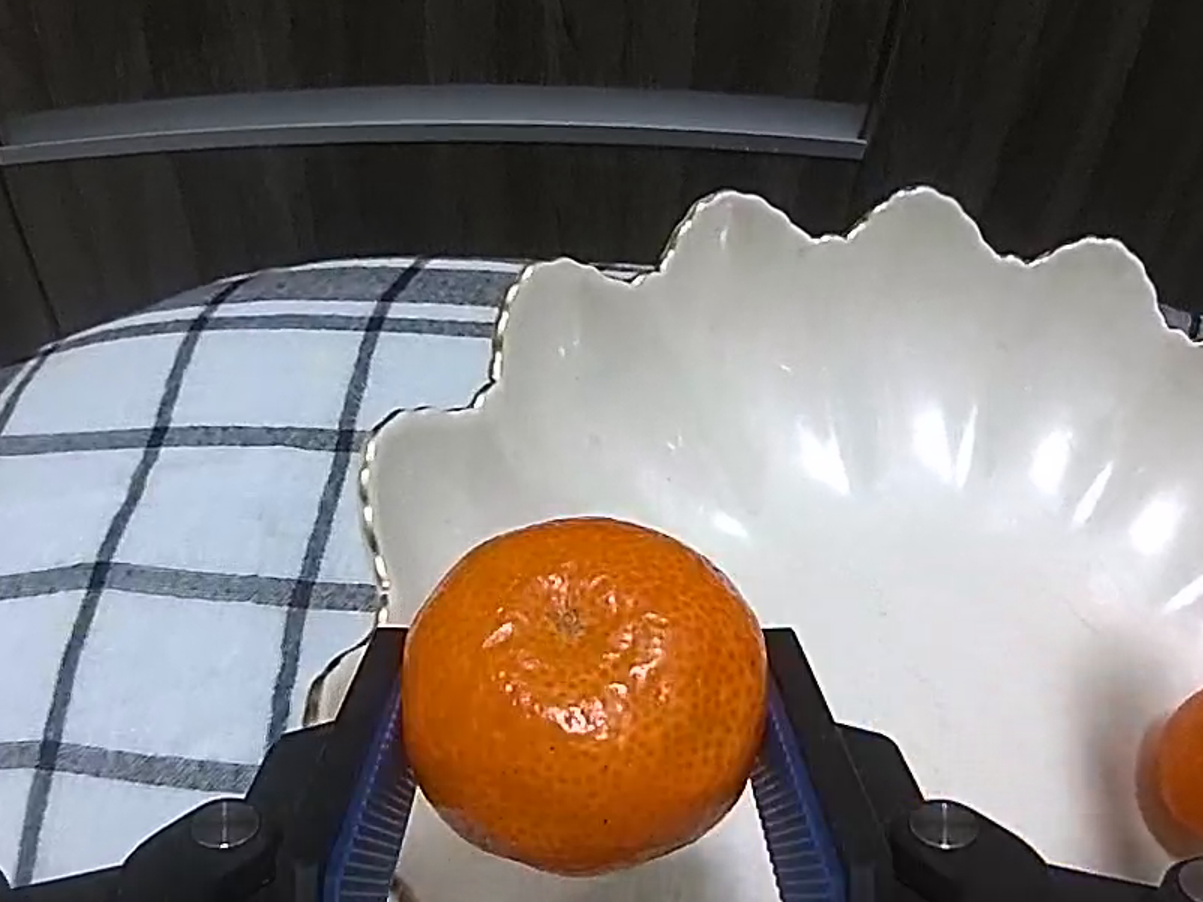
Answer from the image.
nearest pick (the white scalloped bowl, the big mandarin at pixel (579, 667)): The big mandarin
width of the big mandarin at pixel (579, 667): 4.0cm
